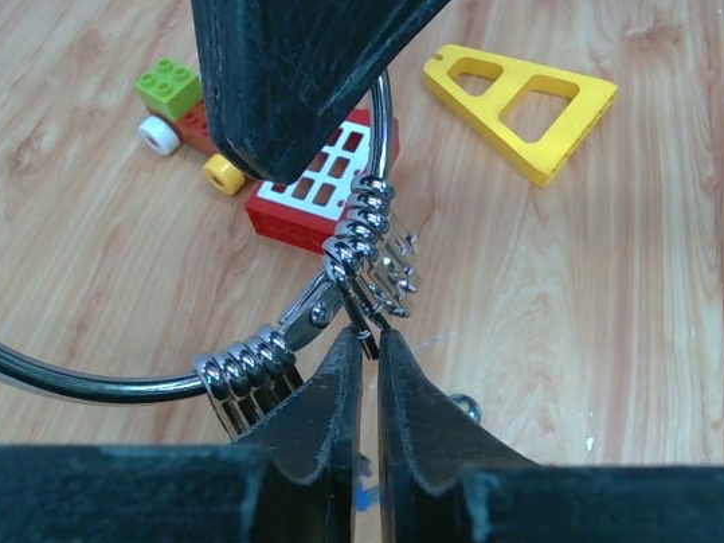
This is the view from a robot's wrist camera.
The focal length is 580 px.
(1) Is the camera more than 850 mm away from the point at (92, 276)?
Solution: No.
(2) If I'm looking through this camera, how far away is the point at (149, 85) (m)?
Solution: 0.391 m.
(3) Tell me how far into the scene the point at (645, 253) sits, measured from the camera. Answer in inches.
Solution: 13.8 in.
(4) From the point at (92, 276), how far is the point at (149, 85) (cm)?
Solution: 13.2 cm.
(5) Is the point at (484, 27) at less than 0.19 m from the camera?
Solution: No.
